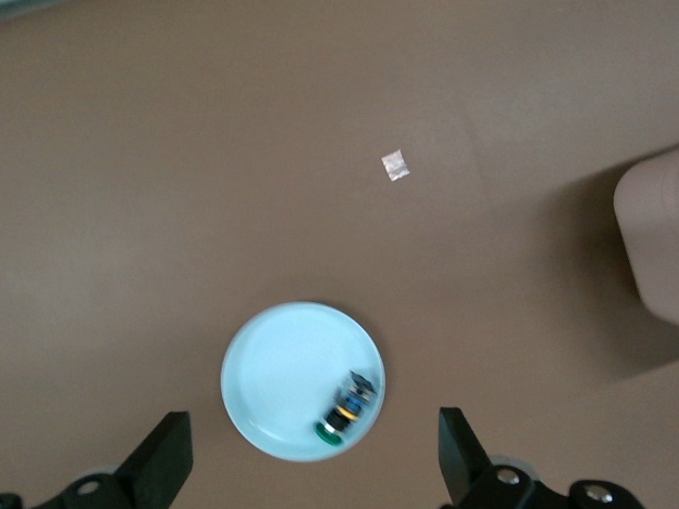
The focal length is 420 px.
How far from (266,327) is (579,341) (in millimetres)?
380

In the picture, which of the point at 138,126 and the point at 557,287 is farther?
the point at 557,287

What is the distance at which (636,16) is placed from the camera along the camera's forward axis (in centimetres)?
48.4

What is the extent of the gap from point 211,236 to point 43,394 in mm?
269

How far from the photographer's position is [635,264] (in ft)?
1.582

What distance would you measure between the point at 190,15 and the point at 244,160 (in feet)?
0.551

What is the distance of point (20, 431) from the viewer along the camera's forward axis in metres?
0.486

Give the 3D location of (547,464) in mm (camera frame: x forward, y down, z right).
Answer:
(516, 263, 261)

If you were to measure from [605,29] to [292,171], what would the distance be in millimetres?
400

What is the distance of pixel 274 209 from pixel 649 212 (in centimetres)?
39.4

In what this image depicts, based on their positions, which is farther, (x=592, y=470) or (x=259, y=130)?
(x=592, y=470)

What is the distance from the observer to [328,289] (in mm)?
490

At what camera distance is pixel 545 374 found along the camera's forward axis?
0.508m

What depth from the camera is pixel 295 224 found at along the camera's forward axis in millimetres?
484

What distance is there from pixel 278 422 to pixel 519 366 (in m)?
0.298

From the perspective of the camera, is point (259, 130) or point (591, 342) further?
point (591, 342)

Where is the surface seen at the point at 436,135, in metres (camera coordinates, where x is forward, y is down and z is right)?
(0.483, -0.137, 0.112)

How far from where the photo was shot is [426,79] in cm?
47.9

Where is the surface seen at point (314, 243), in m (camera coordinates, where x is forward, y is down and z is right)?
(0.486, -0.013, -0.029)

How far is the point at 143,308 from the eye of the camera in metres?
0.483

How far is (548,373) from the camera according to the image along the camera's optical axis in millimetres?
508
